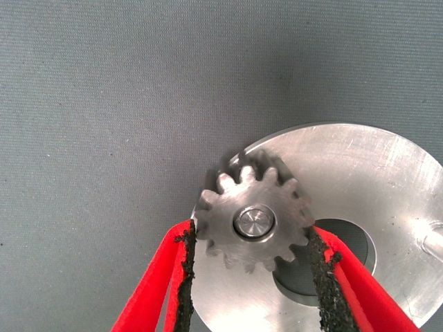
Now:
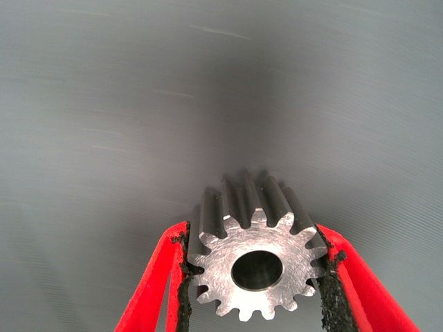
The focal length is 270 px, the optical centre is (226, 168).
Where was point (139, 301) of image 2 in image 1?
on the gripper
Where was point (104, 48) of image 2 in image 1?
out of view
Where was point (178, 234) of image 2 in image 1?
on the gripper
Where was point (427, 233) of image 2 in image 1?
out of view
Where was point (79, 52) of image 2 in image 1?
out of view
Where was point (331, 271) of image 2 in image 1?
on the gripper
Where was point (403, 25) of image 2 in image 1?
out of view
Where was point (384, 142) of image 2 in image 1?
out of view
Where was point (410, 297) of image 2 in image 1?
out of view
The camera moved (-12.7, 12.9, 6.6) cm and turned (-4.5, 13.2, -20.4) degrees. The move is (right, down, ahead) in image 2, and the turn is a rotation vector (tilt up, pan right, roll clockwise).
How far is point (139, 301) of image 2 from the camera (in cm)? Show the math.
In image 1: it moves with the camera, so can't triangulate
Depth by eye ~ 6.2 cm
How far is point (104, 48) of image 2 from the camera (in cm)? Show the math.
In image 1: out of view, so can't triangulate
Depth by eye ~ 8.0 cm
